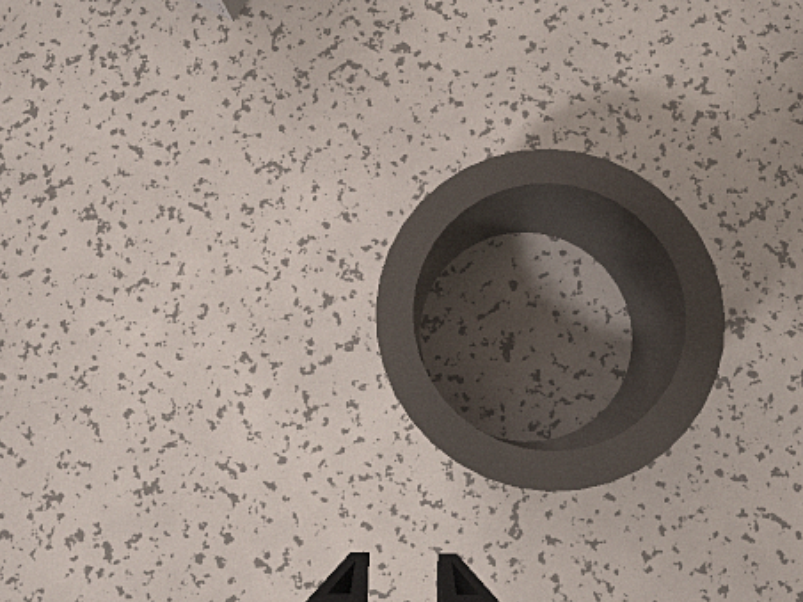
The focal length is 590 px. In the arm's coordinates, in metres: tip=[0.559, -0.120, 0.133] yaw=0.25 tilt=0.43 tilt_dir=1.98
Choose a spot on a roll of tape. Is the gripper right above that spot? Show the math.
Roll of tape: at (633, 258)
Going straight down, the gripper lands at: (423, 491)
Gap right in the picture: about 0.067 m
Gap up in the picture: about 0.078 m
Picture right, in the arm's axes = (cos(yaw), sin(yaw)) = (cos(0.25), sin(0.25)) = (0.969, 0.247)
Picture up, in the arm's axes = (-sin(yaw), cos(yaw)) = (-0.247, 0.969)
Move = gap right * picture right + gap up * picture up = 0.067 * (0.969, 0.247) + 0.078 * (-0.247, 0.969) = (0.046, 0.092) m
Target = tip + move = (0.559, -0.120) + (0.046, 0.092) = (0.605, -0.028) m
Length of the move = sqrt(0.046^2 + 0.092^2) = 0.103 m
Lined up (within 0.02 m)? 0.103 >= 0.02, so no
